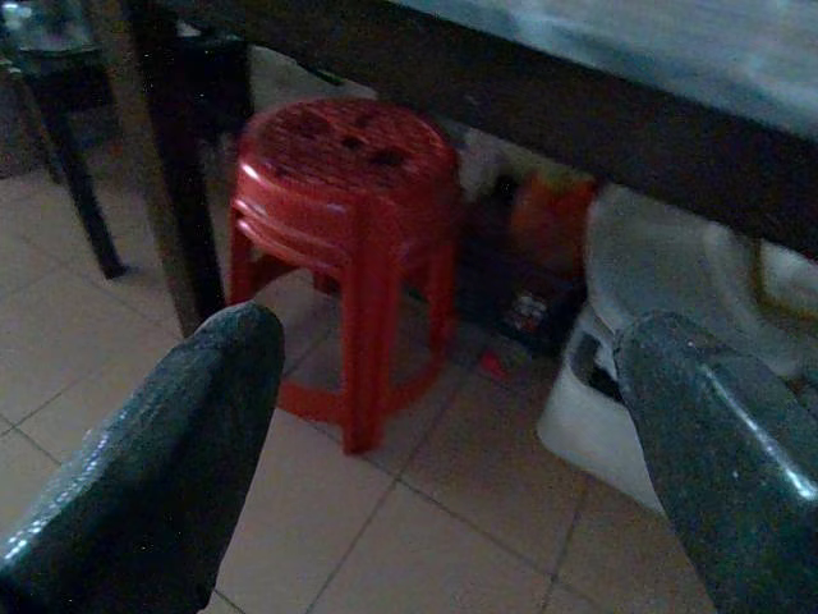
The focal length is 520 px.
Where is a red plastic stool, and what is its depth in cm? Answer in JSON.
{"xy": [348, 188], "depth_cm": 59.6}
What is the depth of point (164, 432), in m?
0.063
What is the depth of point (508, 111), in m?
0.346
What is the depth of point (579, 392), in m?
0.781
